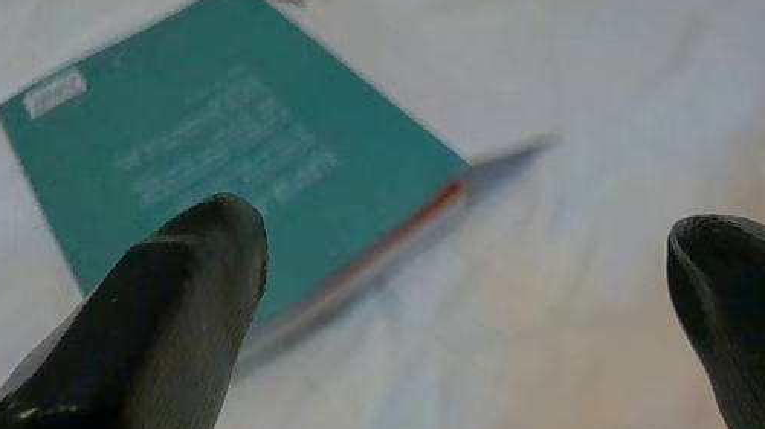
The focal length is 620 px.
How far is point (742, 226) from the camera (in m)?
0.090
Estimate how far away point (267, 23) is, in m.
0.363
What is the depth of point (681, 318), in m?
0.099
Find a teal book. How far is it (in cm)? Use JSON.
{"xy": [220, 99], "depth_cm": 31.6}
